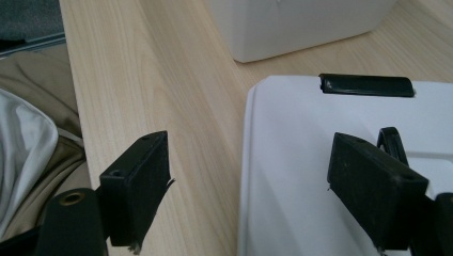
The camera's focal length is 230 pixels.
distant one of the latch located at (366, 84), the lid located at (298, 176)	latch
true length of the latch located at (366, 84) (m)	0.07
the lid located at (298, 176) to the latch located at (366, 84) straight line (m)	0.09
